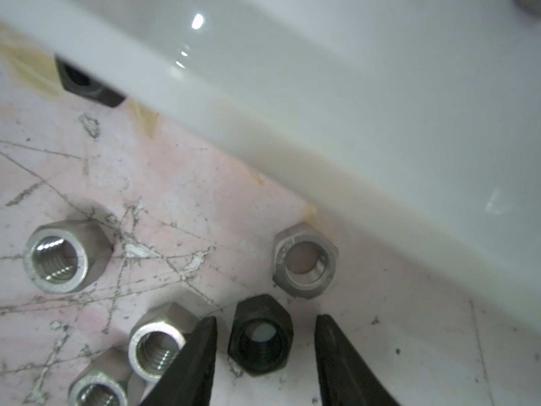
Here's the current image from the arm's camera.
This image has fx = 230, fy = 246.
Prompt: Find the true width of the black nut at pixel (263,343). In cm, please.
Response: I'd put it at 2.3 cm.

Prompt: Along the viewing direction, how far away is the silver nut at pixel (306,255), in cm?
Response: Around 9.4 cm.

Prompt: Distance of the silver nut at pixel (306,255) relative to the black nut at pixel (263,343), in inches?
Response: Just about 1.5 in.

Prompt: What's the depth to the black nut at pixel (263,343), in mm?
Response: The camera is 96 mm from the black nut at pixel (263,343).

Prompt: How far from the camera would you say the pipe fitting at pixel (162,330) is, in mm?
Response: It's about 86 mm away.

